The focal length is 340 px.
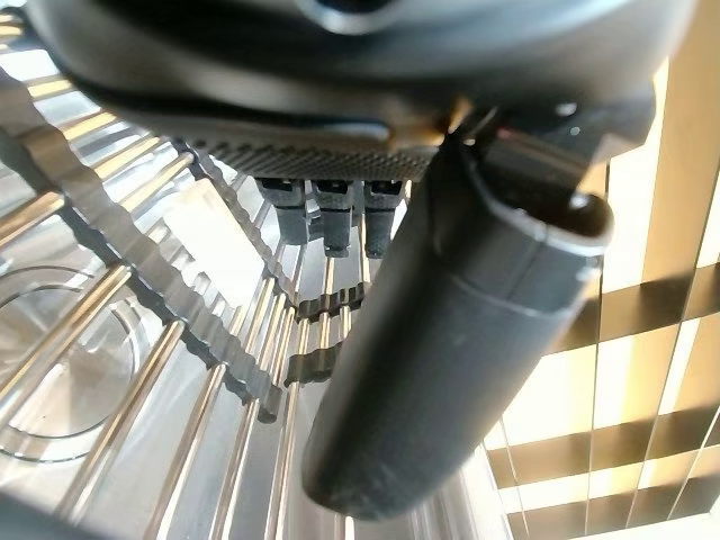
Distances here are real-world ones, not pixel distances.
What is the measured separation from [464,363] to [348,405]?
0.02 m

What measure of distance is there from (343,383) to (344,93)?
0.05 m

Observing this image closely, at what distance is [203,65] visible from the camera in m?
0.04

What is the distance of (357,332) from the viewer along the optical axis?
0.215ft

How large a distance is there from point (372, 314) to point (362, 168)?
0.03 m

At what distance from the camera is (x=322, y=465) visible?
6.9 centimetres

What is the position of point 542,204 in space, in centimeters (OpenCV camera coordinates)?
(2.6, -1.2, 5.3)

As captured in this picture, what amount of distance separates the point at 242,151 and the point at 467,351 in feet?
0.17

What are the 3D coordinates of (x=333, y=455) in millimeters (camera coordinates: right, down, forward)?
(-8, 33, 67)

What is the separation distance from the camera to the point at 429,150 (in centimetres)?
6.3

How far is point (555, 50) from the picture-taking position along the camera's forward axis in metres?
0.04

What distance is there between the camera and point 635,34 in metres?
0.04

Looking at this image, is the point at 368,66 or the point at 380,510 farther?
the point at 380,510

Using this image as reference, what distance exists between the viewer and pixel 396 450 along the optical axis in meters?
0.06

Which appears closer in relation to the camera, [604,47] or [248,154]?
[604,47]

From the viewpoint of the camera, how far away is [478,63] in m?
0.04
